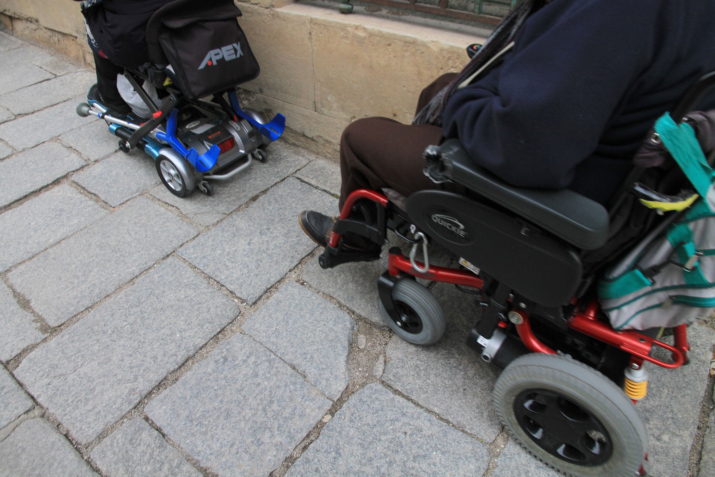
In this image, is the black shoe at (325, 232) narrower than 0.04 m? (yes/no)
No

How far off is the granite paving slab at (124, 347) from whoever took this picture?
1.30 m

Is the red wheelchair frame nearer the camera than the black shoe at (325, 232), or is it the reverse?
The red wheelchair frame

